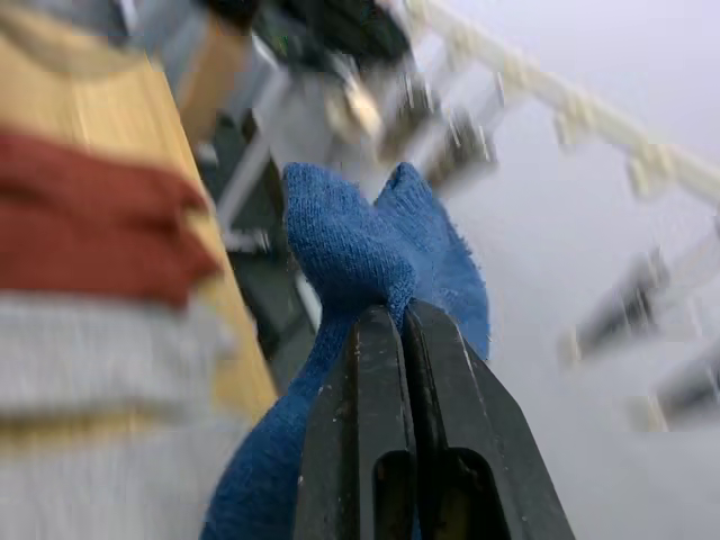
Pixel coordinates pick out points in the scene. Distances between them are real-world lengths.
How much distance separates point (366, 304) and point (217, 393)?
21.7 cm

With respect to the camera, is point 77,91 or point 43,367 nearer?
point 43,367

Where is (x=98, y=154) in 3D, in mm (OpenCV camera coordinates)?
(-204, -88, 341)

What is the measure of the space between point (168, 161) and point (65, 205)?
11.4cm

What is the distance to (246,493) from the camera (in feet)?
0.277

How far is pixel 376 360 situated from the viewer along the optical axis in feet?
0.235

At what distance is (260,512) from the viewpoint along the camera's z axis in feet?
0.273

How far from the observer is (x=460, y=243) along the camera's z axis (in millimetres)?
150

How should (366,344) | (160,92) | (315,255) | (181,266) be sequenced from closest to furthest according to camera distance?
(366,344) < (315,255) < (181,266) < (160,92)

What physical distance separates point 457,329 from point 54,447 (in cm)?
22.4

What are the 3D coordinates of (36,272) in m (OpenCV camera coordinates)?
(-0.189, 0.003, 0.256)

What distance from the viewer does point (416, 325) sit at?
80 millimetres

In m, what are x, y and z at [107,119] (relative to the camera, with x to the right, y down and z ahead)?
(-0.221, -0.130, 0.384)

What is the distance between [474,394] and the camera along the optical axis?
0.066 metres

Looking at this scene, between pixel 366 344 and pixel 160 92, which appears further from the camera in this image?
pixel 160 92

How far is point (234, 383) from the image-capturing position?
0.974ft

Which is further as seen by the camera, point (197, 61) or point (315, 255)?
point (197, 61)

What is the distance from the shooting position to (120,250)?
0.951 feet

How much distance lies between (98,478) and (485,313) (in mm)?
204

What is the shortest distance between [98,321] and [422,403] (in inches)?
10.01

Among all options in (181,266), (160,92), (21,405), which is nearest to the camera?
(21,405)

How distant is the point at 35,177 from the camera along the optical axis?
0.949ft
